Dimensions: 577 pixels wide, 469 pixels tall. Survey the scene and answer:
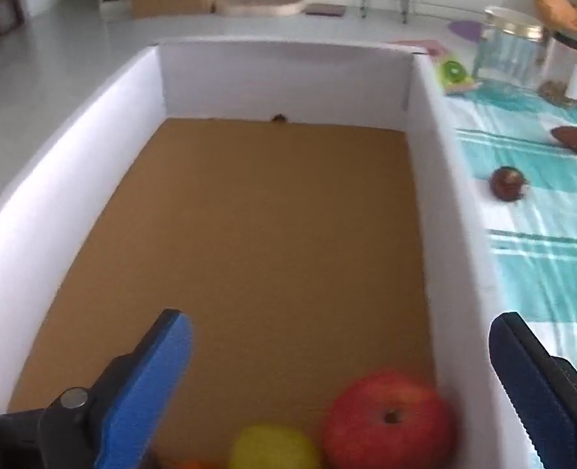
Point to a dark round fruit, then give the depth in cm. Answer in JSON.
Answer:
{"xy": [509, 184], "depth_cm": 34.9}

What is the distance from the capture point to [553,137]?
439 millimetres

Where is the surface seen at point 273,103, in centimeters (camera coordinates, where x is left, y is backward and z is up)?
(1.8, -42.8, 14.5)

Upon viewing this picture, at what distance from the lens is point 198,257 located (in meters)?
0.311

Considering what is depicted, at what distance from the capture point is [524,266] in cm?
30.0

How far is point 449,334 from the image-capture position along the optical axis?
0.211m

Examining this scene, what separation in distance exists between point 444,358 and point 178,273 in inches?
7.85

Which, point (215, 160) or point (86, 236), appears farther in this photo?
point (215, 160)

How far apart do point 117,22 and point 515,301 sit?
3131 millimetres

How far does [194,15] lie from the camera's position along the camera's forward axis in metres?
2.387

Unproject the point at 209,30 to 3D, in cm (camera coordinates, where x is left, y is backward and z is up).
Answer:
(51.4, -217.8, 122.1)

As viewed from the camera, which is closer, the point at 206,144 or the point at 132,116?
the point at 132,116

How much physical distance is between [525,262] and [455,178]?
14.3cm

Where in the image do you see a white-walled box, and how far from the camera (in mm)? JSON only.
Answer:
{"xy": [447, 191], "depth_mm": 234}

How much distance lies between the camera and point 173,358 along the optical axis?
10.3cm

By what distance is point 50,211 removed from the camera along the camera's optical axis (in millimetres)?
267

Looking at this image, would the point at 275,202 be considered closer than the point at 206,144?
Yes

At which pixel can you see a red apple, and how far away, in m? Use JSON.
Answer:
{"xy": [389, 430], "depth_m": 0.167}

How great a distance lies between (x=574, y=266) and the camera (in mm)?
294

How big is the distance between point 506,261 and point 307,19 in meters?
2.405
